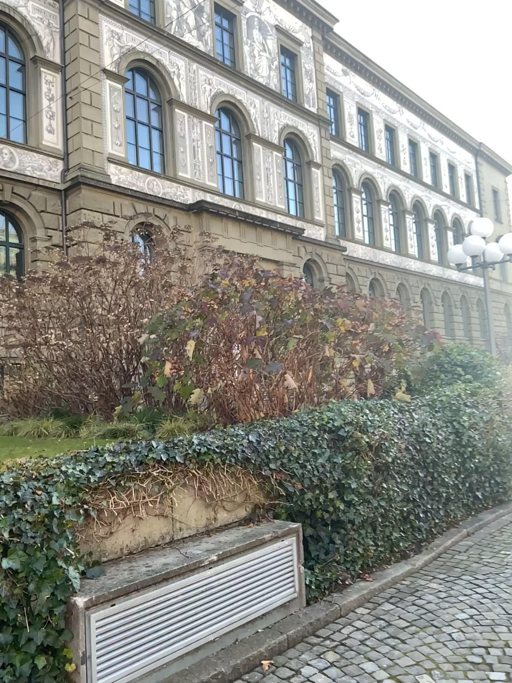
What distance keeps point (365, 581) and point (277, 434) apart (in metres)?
1.27

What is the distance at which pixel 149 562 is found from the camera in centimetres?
305

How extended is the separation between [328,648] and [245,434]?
4.83 feet

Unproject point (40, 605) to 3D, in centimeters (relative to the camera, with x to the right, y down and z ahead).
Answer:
(-97, 123, 257)

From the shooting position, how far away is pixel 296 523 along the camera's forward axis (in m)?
4.20

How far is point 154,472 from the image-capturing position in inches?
137

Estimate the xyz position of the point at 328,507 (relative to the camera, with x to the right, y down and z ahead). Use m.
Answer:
(0.57, 1.34, 4.39)

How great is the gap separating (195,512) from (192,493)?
5.0 inches

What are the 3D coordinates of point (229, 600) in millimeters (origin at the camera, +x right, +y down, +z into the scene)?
(-153, 1589, 3395)

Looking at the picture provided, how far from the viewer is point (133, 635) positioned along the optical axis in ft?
9.35

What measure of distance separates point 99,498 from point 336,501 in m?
1.97

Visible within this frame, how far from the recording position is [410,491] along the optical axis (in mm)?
4961

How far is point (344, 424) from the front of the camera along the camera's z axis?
4.84 meters

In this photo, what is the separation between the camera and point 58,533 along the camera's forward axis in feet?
8.96

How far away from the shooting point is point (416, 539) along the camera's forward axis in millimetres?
4930

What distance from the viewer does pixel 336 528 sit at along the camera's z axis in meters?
4.47
